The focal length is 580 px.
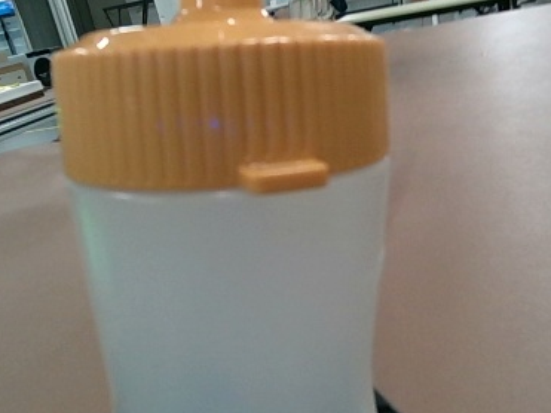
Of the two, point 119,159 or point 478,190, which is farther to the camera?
point 478,190

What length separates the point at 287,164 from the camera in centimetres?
8.5

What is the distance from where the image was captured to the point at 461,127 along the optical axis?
1.953 feet

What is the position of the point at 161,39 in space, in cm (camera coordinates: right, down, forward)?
(-1.6, -2.4, 8.2)

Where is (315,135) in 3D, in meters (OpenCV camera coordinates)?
(0.006, -0.011, 0.086)

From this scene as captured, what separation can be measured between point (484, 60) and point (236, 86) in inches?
37.33

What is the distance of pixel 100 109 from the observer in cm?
8.6

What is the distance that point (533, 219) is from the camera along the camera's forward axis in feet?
1.19

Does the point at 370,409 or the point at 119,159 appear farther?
the point at 370,409

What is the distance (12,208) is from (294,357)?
0.64 meters

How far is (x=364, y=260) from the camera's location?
3.87 inches

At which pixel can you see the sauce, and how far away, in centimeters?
(233, 294), 9.0 centimeters

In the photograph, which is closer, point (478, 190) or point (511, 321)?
point (511, 321)

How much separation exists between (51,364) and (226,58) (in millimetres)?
300

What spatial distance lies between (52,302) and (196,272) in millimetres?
357

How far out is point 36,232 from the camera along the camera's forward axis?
1.869 ft

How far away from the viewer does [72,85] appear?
8.8 centimetres

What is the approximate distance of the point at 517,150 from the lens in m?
0.49
